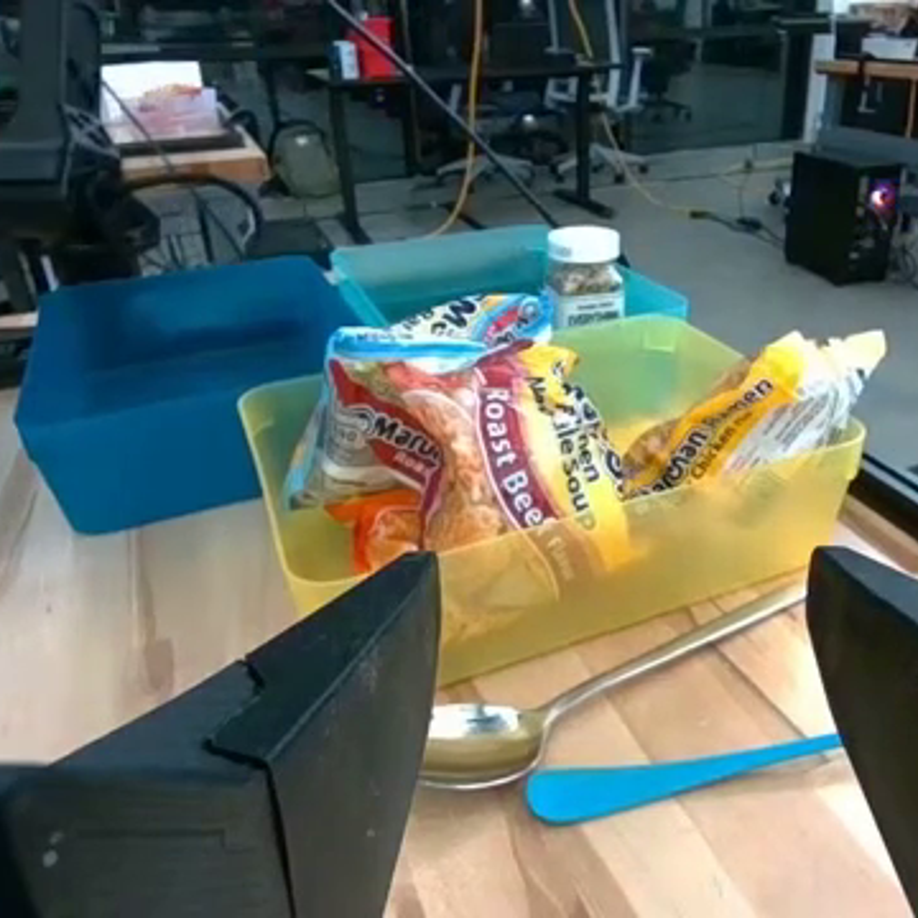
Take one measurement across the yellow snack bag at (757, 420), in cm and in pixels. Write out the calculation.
True size: about 4.1 cm
Endpoints: (740, 365), (770, 459)
Apparent size = sqrt((770 - 740)^2 + (459 - 365)^2) = 99 px
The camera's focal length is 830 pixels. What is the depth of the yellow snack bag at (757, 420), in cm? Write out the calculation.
Distance from the camera = focal length * true size / apparent size = 830 * 4.1 / 99 = 34.4 cm
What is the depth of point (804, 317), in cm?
301.3
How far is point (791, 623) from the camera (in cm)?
35.5
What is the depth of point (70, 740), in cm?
30.9
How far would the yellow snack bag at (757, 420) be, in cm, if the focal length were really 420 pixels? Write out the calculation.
Distance from the camera = focal length * true size / apparent size = 420 * 4.1 / 99 = 17.4 cm
